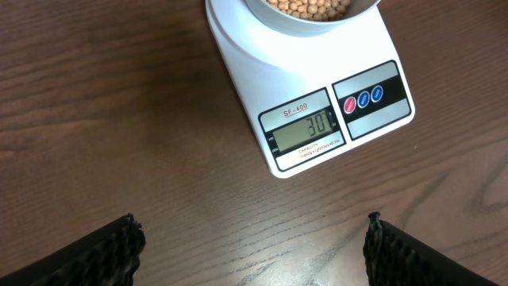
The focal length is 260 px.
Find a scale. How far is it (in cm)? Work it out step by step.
Location: (309, 87)
Edges: (237, 92), (387, 30)
Size in the image = √((387 - 237)² + (92 - 30)²) = 162 px
Actual size ≈ 15.2 cm
Distance = focal length · actual size / size in the image = 260 · 15.2 / 162 = 24.4 cm
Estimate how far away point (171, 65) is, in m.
0.24
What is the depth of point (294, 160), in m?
0.23
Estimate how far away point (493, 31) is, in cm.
27.7
